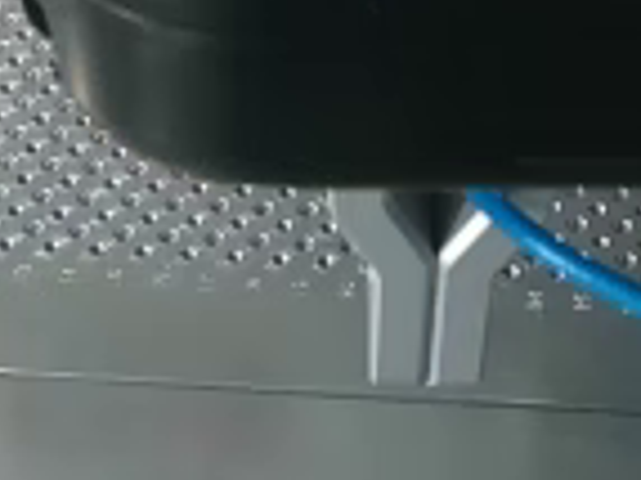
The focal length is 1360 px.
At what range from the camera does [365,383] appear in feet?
1.789

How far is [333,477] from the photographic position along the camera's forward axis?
0.516m

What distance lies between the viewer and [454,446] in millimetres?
526

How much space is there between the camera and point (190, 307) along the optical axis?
0.572 m

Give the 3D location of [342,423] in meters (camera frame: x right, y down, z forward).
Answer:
(0.009, 0.072, 0.532)

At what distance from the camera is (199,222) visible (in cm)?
60.7

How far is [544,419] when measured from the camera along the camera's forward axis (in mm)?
536

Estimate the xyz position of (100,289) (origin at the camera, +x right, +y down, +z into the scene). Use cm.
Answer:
(-9.4, 2.1, 58.0)

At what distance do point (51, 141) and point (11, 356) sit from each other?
0.422 feet

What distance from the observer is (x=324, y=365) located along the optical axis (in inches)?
21.72

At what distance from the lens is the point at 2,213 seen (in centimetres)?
61.0

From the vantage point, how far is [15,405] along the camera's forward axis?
537 millimetres

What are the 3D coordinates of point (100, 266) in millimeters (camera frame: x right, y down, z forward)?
(-95, 12, 588)
